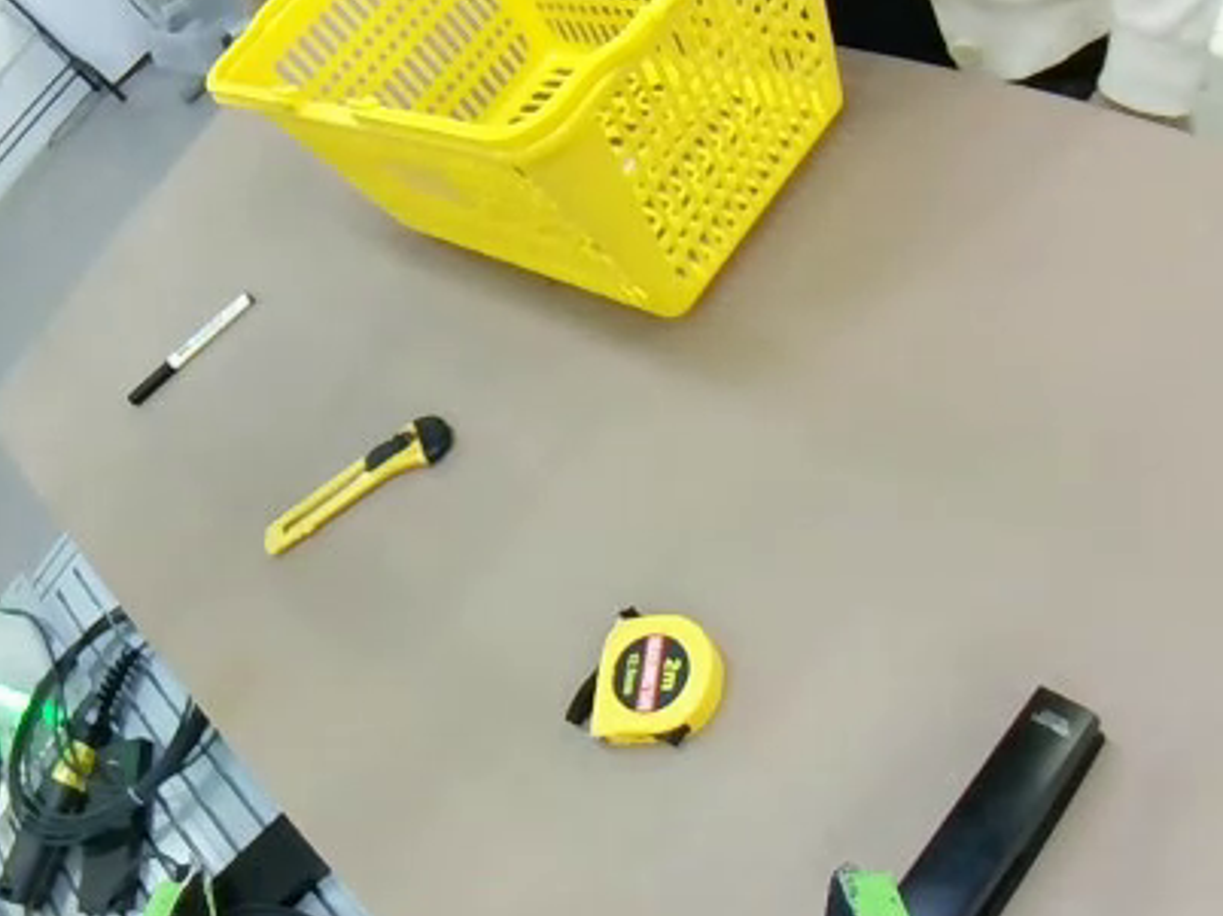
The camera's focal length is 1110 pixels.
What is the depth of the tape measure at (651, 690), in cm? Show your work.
Actual size: about 6.6 cm
Edge pixels: (623, 744), (690, 618)
Size in pixels = sqrt((690 - 623)^2 + (744 - 618)^2) = 143 px
Distance from the camera = focal length * actual size / size in pixels = 1110 * 6.6 / 143 = 51.2 cm
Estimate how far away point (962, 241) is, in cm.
54.3
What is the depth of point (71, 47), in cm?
392.6
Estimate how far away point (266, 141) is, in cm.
99.8
